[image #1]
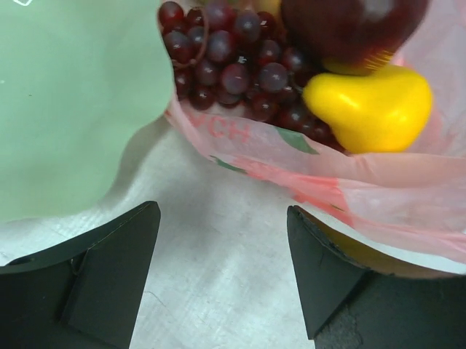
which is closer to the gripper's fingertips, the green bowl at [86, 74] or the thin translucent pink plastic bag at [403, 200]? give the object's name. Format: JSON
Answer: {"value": "thin translucent pink plastic bag"}
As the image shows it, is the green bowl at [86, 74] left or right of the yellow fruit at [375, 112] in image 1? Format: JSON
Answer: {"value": "left"}
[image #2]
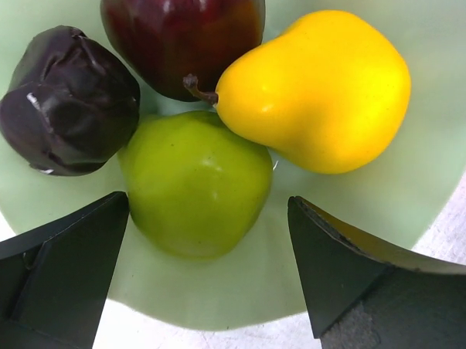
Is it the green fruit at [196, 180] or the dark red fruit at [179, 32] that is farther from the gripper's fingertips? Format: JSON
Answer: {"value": "dark red fruit"}
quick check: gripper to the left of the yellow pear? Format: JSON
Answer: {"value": true}
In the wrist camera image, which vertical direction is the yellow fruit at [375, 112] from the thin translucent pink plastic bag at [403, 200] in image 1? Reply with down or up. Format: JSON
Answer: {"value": "up"}
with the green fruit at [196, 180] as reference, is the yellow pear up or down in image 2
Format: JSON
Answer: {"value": "up"}
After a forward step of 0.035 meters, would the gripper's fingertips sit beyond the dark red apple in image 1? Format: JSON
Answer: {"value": false}
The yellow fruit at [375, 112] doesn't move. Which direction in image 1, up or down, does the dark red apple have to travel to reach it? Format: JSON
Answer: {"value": "down"}
